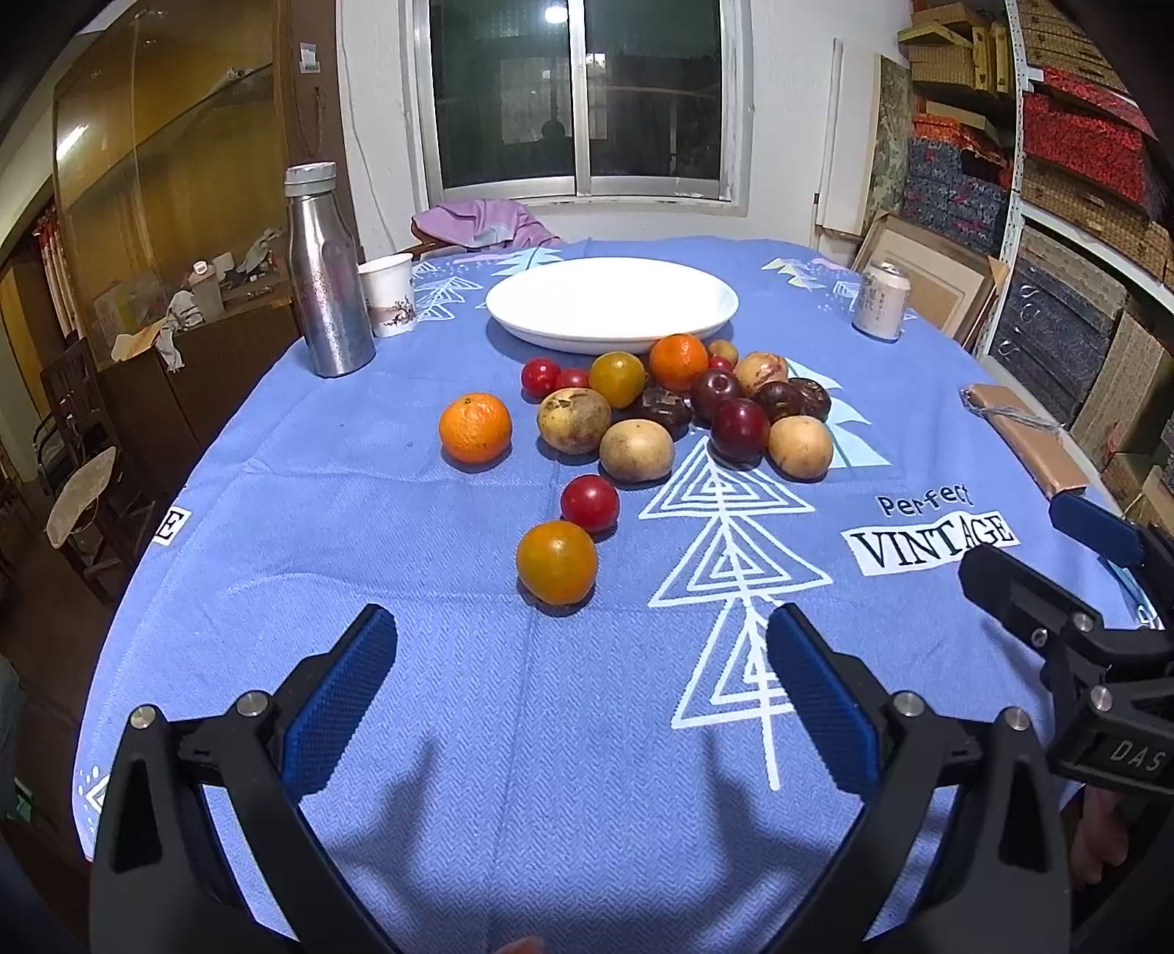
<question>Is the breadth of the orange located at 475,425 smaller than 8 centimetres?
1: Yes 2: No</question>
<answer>1</answer>
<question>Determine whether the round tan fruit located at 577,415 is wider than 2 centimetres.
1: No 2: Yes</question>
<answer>2</answer>
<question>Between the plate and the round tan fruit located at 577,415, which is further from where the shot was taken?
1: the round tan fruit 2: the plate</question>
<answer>2</answer>
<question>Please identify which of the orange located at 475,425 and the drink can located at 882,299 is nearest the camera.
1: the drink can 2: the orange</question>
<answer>2</answer>
